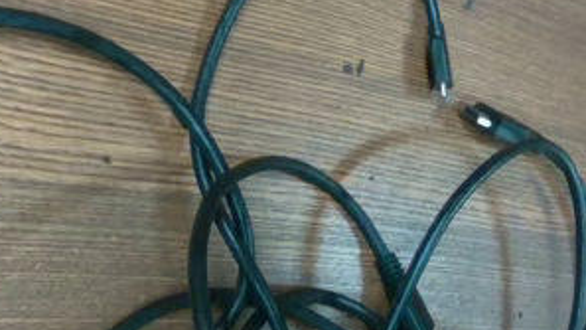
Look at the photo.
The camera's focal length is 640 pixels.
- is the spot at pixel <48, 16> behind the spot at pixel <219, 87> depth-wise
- No.
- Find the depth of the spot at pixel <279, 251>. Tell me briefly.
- The z-distance from the camera to the spot at pixel <279, 251> is 25 centimeters.
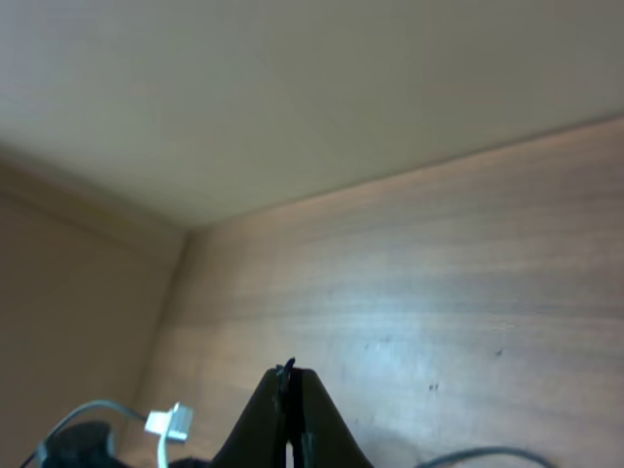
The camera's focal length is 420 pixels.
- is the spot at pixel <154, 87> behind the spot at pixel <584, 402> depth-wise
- Yes.
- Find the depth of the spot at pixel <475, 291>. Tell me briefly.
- The z-distance from the camera to the spot at pixel <475, 291> is 53 centimeters.
